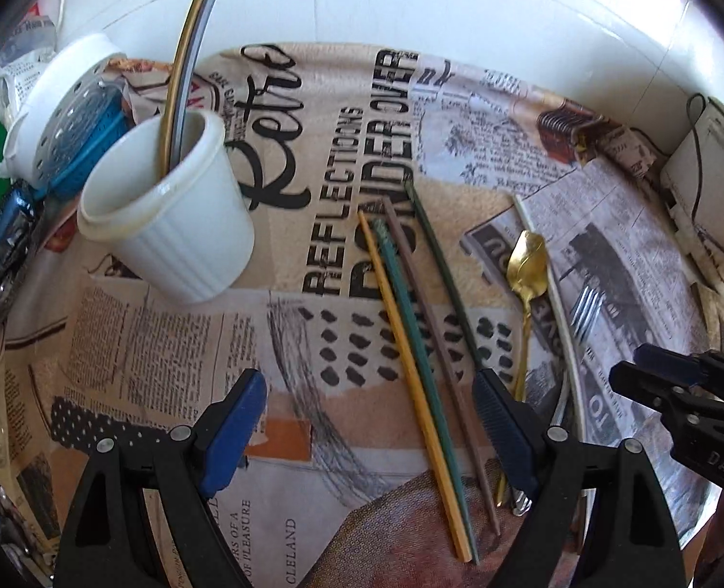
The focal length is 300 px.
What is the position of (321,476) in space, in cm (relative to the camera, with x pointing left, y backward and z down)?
(2.2, -13.4, 9.6)

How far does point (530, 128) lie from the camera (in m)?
0.270

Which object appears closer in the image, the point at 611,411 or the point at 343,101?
the point at 611,411

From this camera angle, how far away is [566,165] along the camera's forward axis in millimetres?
246

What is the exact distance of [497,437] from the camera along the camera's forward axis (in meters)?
0.083

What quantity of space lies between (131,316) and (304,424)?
0.145 m

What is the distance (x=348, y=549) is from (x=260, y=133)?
1.079ft

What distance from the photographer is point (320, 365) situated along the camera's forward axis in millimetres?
159

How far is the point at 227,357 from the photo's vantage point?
0.158m

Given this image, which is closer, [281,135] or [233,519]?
[233,519]

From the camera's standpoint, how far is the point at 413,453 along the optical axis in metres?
0.140

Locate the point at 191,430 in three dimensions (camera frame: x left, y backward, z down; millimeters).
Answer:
(49, -69, 39)

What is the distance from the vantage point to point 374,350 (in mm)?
163

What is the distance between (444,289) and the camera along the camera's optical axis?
180 mm

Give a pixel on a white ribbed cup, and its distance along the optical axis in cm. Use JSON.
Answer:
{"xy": [176, 210], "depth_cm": 10.4}

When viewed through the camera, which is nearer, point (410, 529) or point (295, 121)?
point (410, 529)

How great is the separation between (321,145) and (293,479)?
0.248 meters

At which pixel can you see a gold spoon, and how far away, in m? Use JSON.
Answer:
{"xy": [528, 268], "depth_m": 0.178}

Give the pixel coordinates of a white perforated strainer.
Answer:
(70, 123)

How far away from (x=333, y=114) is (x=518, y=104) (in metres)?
0.219
